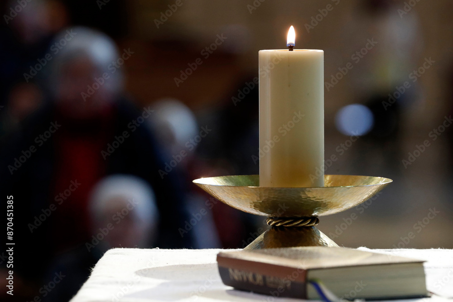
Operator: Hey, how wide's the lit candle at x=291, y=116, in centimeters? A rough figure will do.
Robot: It measures about 8 cm.
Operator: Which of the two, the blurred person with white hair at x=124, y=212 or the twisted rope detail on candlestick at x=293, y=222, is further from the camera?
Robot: The blurred person with white hair is the farther one.
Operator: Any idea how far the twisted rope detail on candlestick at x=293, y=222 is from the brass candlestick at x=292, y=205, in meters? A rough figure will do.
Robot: Around 0.04 m.
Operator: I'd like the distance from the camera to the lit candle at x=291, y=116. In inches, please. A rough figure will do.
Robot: It's about 41 in away.
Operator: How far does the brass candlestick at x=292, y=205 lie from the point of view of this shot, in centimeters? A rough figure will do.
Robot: Around 98 cm.
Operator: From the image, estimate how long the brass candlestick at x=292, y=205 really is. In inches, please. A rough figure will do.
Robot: It's 10 in long.
